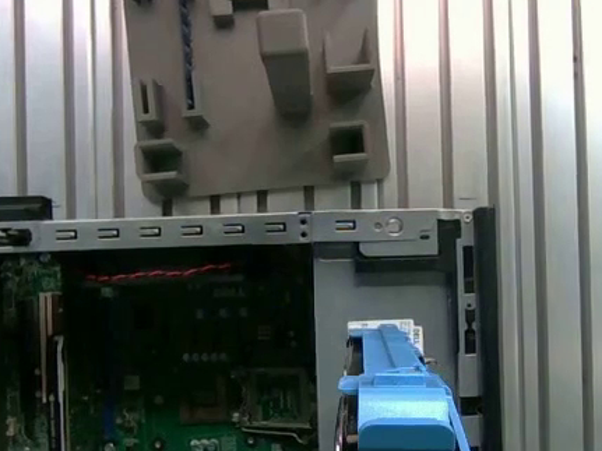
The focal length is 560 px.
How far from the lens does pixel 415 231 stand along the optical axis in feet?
0.985

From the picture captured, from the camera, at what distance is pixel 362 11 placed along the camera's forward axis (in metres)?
0.487

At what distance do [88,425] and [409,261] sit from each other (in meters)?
0.272

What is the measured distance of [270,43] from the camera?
1.118 ft

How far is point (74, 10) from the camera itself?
502mm

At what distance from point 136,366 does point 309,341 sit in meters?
0.141

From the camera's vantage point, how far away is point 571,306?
46.1 centimetres

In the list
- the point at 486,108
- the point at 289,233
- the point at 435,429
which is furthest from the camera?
the point at 486,108

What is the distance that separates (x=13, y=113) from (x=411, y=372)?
0.469 metres

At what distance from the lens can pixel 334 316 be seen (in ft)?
1.020

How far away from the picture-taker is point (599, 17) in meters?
0.484

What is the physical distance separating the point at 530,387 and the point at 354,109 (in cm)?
28.4

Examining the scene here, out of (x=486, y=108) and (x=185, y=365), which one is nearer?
(x=185, y=365)

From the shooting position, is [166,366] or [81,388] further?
[166,366]

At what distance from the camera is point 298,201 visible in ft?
1.572

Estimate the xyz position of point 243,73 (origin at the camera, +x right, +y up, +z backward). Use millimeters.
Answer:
(-47, 127, -483)

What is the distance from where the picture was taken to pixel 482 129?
47.9 cm

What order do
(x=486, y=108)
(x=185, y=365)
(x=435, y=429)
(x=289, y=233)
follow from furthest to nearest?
(x=486, y=108) → (x=185, y=365) → (x=289, y=233) → (x=435, y=429)

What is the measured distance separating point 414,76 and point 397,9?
61mm

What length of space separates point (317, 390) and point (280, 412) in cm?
14.5

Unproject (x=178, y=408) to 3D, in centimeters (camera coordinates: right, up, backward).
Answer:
(-9.9, -14.8, -44.8)

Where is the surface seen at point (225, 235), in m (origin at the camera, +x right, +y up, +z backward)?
(-0.040, -0.006, -0.304)

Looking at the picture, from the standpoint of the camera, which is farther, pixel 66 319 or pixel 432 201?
pixel 432 201
